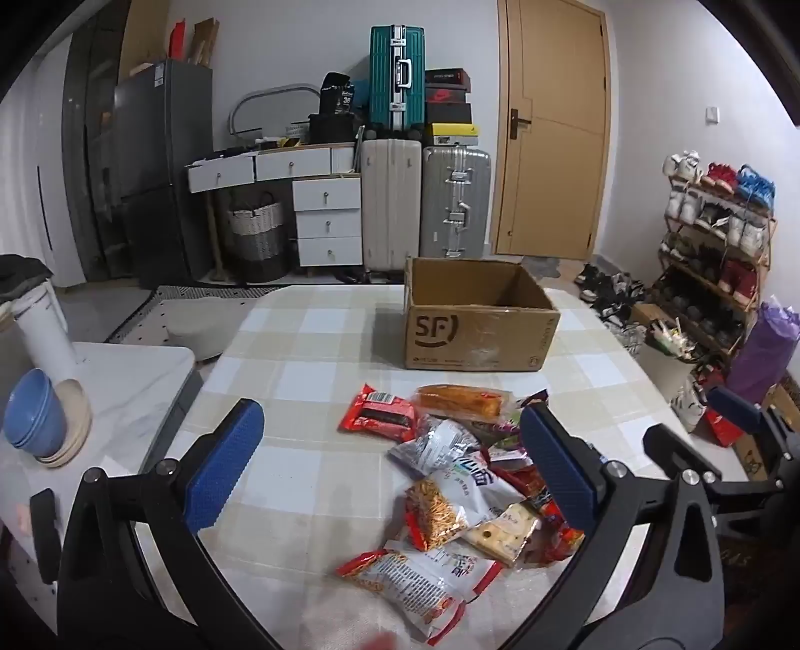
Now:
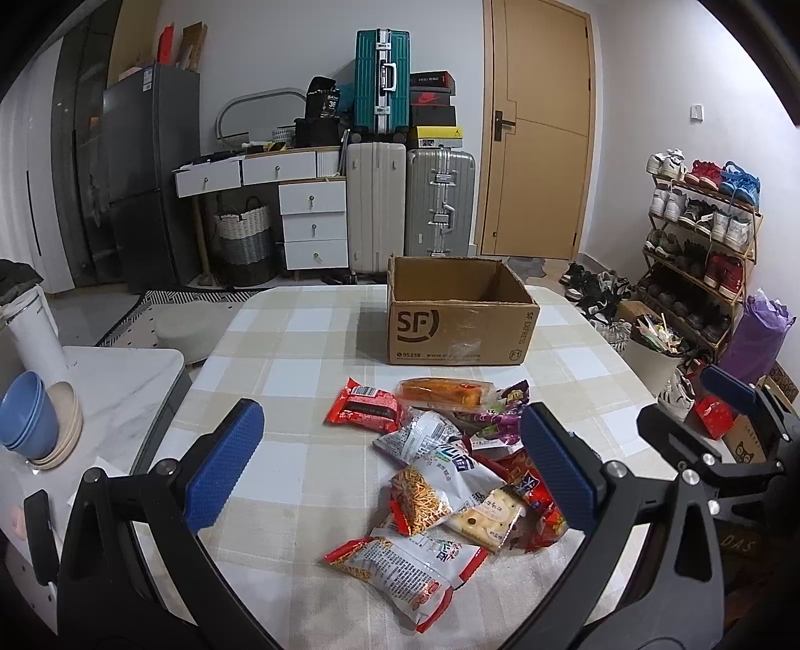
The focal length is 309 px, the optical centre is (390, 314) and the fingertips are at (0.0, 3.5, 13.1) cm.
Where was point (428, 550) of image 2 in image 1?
[444, 565]
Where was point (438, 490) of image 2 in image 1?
[455, 505]
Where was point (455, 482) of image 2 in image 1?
[474, 497]
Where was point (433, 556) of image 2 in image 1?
[448, 571]
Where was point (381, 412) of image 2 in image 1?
[397, 420]
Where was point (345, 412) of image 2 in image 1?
[360, 419]
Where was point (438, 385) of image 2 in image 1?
[456, 393]
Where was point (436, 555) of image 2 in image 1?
[451, 571]
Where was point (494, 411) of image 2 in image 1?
[513, 421]
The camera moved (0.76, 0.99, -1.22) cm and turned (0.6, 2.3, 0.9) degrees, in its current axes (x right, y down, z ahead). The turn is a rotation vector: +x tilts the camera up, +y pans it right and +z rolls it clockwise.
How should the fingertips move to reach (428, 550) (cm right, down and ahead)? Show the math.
In image 1: (444, 565)
Lens distortion: too large to triangulate
Estimated depth ≈ 19.4 cm
Right of the camera ≈ 3.1 cm
Down from the camera ≈ 19.1 cm
From the fingertips = (right, down, depth) - fingertips = (3.1, 19.1, 19.4) - (0.0, 3.5, 13.1) = (3.1, 15.6, 6.3) cm
Between the fingers? no
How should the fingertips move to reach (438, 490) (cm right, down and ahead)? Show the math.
In image 1: (455, 505)
Lens distortion: too large to triangulate
Estimated depth ≈ 22.9 cm
Right of the camera ≈ 4.1 cm
Down from the camera ≈ 15.0 cm
From the fingertips = (right, down, depth) - fingertips = (4.1, 15.0, 22.9) - (0.0, 3.5, 13.1) = (4.1, 11.5, 9.8) cm
Between the fingers? no
